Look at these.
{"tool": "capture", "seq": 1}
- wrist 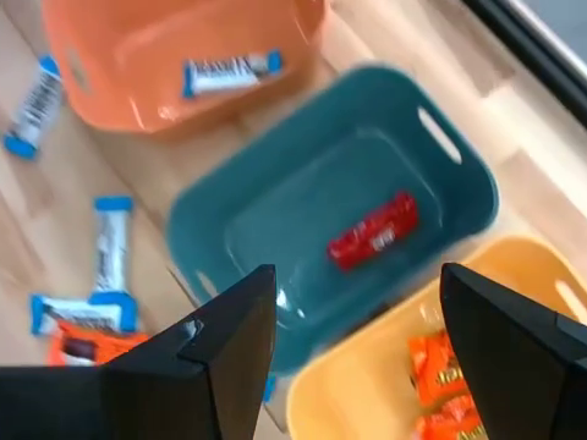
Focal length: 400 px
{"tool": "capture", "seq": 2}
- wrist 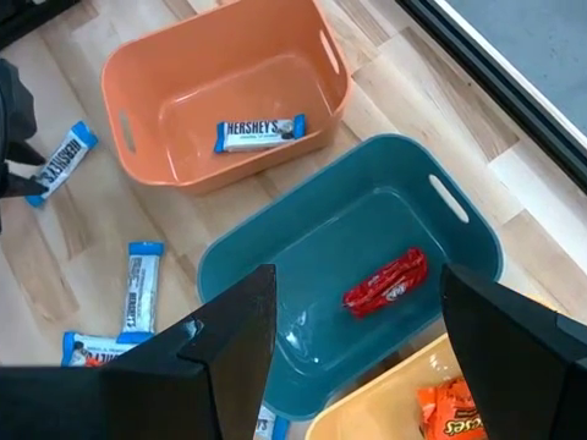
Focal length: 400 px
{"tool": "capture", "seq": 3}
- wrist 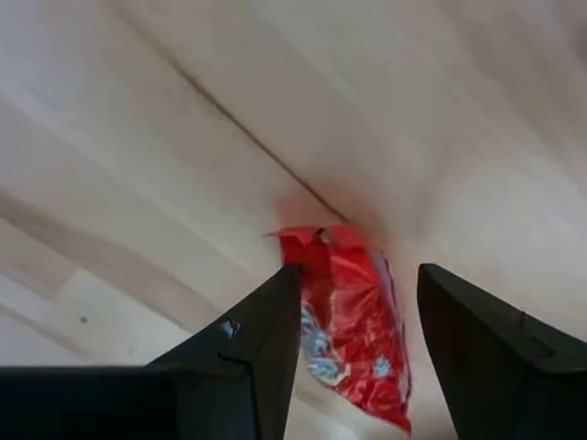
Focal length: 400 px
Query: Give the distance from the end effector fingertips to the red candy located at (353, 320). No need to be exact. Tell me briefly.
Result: approx 1 cm
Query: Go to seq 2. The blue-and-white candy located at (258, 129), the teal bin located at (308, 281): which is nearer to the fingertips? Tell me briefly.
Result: The teal bin is the closer one.
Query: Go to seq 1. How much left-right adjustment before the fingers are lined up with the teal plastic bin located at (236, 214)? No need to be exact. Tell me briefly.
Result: 9 cm left, more or less.
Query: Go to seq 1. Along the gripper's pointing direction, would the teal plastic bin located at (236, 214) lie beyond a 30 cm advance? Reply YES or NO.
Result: NO.
